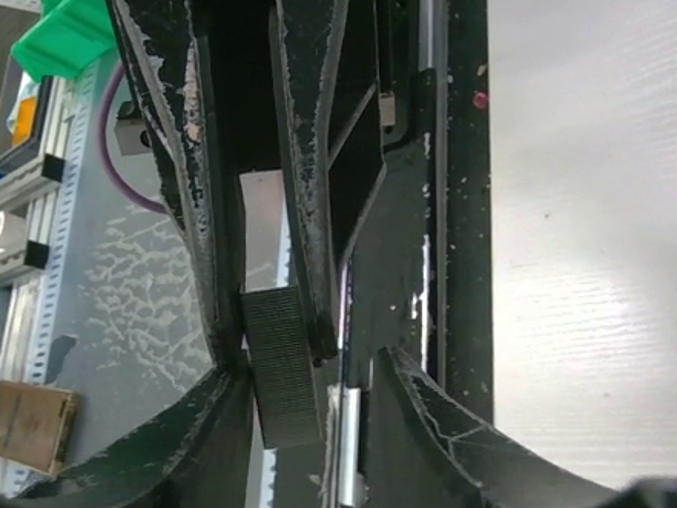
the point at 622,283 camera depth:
32.3 centimetres
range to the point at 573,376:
32.6 centimetres
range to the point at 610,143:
34.8 centimetres
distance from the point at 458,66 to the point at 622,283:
18.2 centimetres
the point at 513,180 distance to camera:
37.9 centimetres
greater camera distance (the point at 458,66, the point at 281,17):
The point at 458,66
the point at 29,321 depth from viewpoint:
72.8 centimetres
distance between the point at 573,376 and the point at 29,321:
61.2 centimetres
